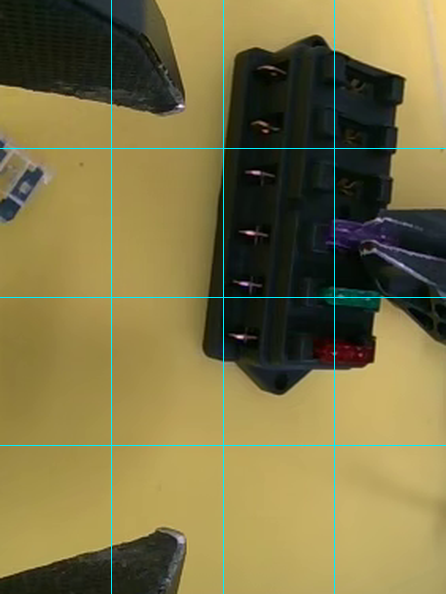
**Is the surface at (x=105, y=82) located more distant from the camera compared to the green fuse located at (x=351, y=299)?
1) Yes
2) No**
2) No

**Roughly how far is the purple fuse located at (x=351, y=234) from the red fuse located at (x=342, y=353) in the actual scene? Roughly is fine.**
3 cm

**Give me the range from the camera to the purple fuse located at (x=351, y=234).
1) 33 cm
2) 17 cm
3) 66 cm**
2) 17 cm

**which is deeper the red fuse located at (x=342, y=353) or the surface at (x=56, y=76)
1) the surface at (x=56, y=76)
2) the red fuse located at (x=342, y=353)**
2) the red fuse located at (x=342, y=353)

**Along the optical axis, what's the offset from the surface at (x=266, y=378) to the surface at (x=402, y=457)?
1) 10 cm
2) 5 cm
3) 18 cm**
2) 5 cm

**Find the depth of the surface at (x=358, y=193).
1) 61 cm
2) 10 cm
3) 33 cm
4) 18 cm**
4) 18 cm

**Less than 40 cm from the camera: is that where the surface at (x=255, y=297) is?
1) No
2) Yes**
2) Yes

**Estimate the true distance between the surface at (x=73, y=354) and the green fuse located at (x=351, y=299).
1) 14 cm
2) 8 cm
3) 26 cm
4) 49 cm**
2) 8 cm

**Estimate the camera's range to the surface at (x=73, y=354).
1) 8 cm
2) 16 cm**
2) 16 cm

